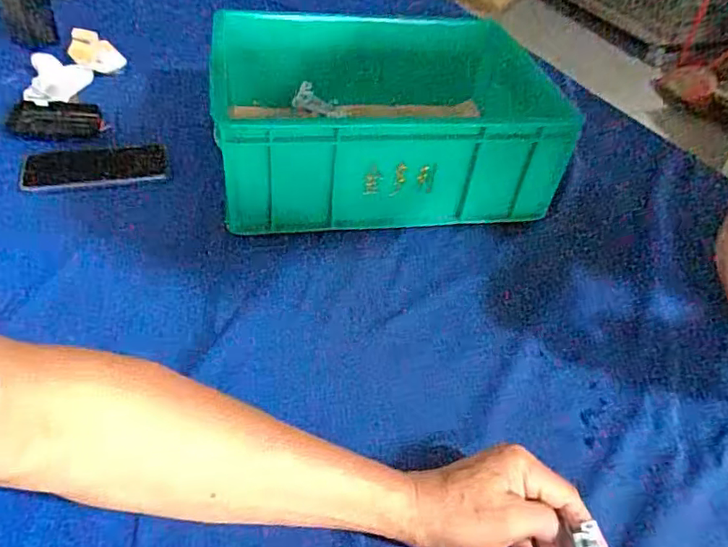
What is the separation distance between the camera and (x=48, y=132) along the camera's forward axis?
743 millimetres

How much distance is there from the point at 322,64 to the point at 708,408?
66.7cm

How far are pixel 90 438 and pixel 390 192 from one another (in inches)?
16.55

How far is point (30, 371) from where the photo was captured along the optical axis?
293 mm

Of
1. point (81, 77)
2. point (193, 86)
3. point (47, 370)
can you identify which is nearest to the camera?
point (47, 370)

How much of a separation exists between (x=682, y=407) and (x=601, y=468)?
0.115m

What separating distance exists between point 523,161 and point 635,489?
35.7cm

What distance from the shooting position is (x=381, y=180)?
62.4 cm

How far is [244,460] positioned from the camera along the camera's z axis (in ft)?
1.141

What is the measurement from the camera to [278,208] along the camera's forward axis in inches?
24.98

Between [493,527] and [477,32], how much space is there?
0.687 meters

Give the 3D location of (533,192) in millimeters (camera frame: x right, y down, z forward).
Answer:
(206, -98, 673)

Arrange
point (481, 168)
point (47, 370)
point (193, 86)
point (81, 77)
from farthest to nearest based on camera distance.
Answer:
point (193, 86)
point (81, 77)
point (481, 168)
point (47, 370)

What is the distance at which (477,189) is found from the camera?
25.98 inches

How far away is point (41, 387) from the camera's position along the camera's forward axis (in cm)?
29.0

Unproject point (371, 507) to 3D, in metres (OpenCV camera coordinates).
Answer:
(0.005, 0.154, 0.371)

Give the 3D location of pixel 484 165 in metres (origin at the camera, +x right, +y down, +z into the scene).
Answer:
(0.138, -0.124, 0.635)

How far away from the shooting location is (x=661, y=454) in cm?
48.4

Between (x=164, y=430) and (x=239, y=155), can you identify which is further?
(x=239, y=155)

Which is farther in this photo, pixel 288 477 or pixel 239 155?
pixel 239 155

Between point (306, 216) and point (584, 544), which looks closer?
point (584, 544)

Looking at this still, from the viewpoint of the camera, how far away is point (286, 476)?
358 mm

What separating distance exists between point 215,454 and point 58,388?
0.314 ft
